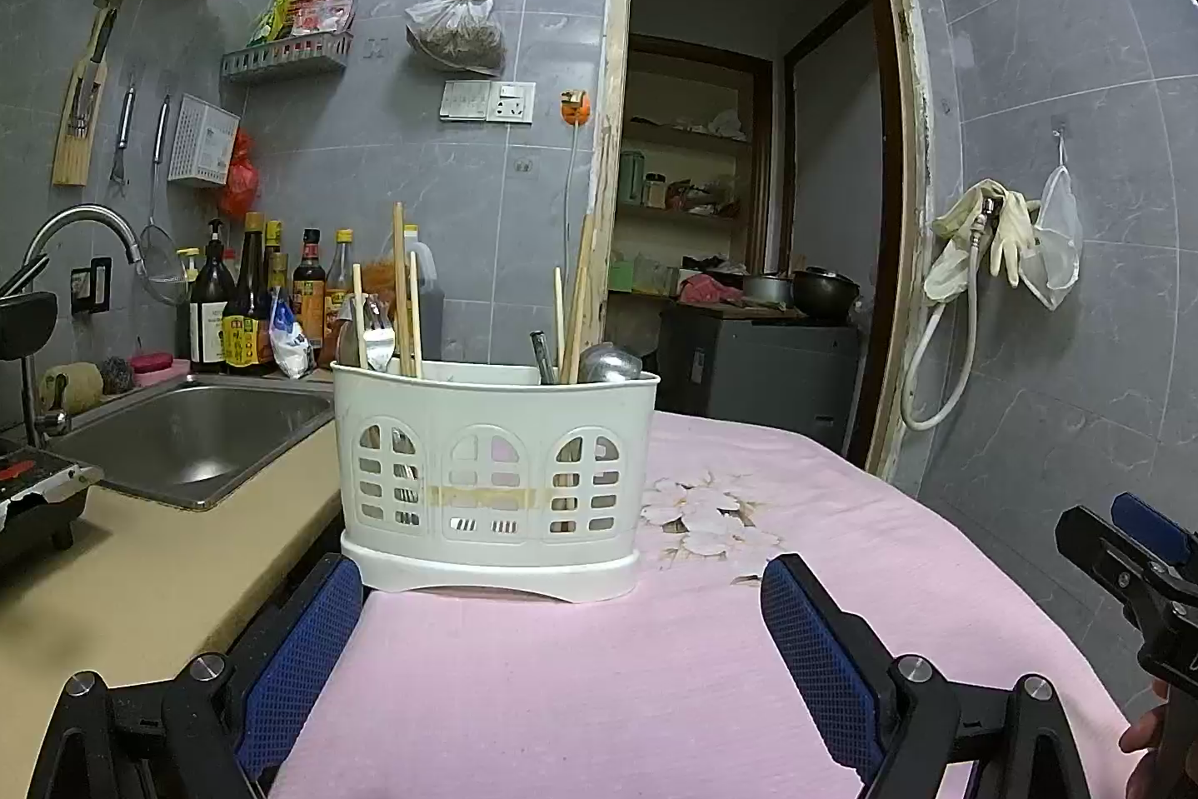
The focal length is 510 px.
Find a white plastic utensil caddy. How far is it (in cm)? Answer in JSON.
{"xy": [496, 476], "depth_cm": 26.2}
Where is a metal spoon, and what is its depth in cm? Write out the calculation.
Pixel: (610, 363)
Endpoints: (579, 362), (641, 362)
Size in pixels = 641 − 579 = 62 px
Actual size ≈ 3.9 cm
Depth = focal length × actual size ÷ size in pixels = 510 × 3.9 ÷ 62 = 32.1 cm
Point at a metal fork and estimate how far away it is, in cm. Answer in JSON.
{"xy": [379, 342], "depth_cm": 30.4}
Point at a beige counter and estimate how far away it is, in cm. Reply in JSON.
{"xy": [137, 571], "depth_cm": 22.5}
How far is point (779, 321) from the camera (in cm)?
130.0
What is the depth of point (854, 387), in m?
1.357
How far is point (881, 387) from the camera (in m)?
1.007
